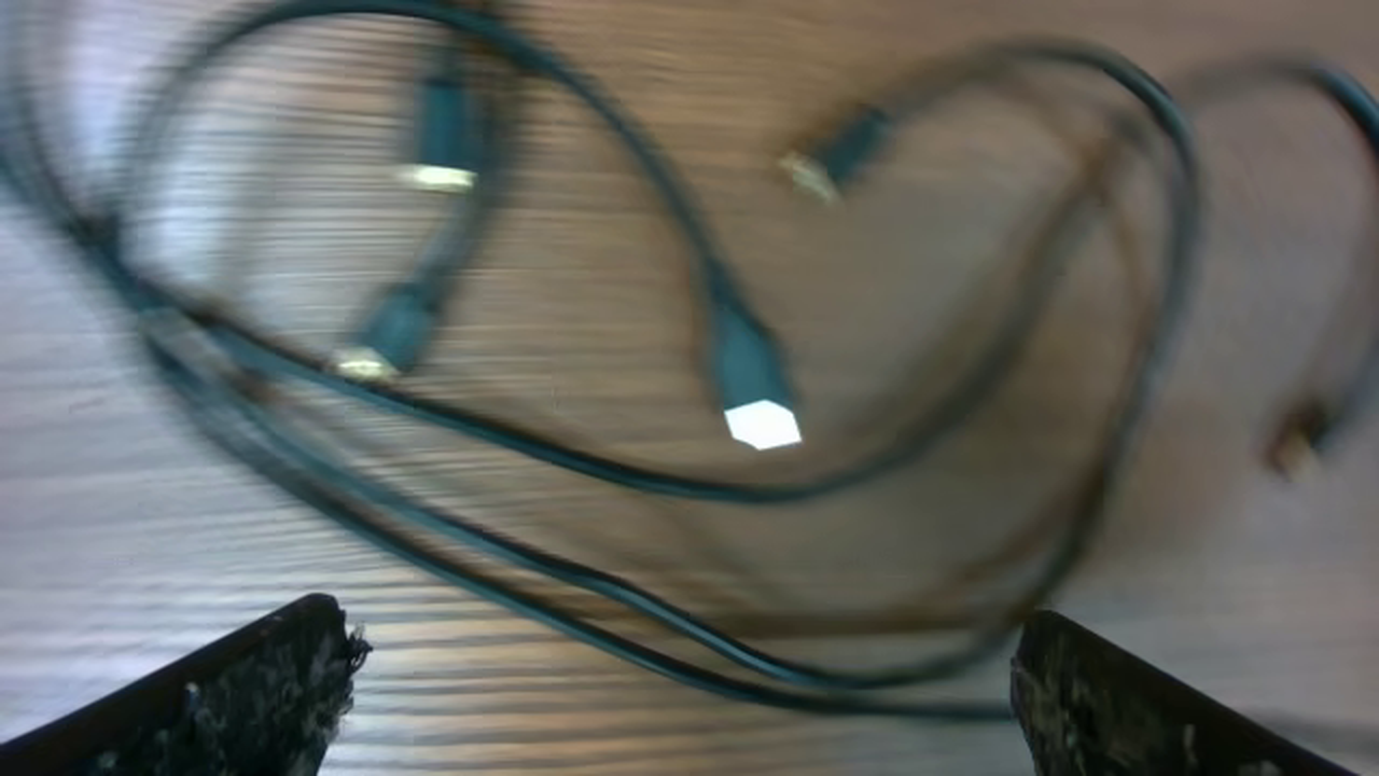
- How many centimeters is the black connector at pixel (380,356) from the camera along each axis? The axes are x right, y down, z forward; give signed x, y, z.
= (-8.0, -0.8, 17.9)
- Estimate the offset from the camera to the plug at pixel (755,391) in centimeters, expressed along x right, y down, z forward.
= (1.9, 0.1, 20.3)
